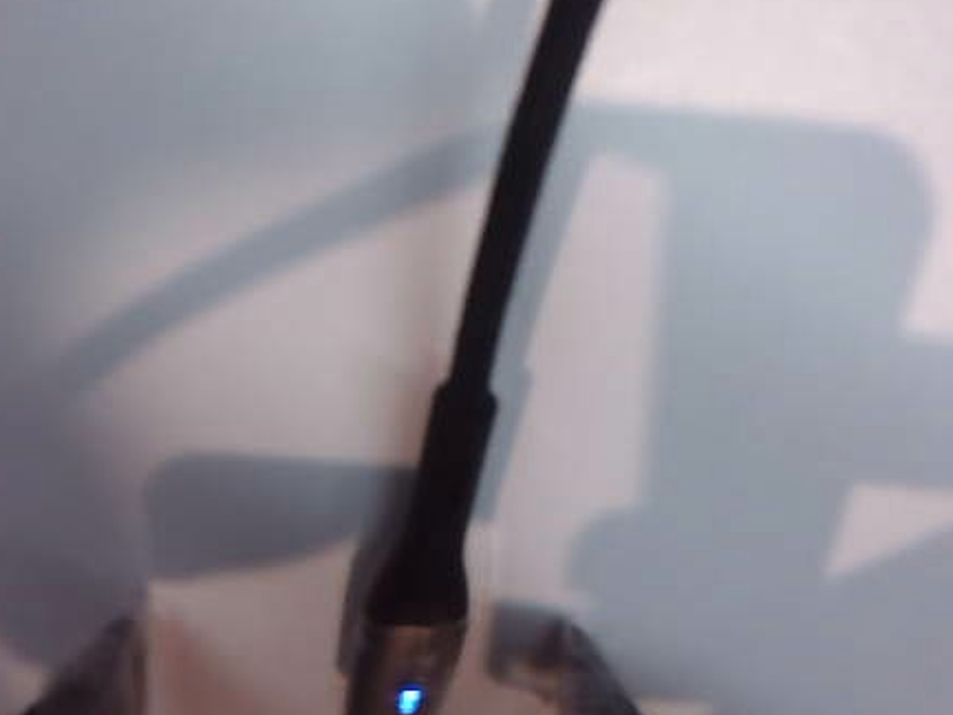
<question>Where along the depth axis is the plug seen at column 413, row 649, counting from the camera? Use inches.</question>
<answer>3.8 inches.</answer>
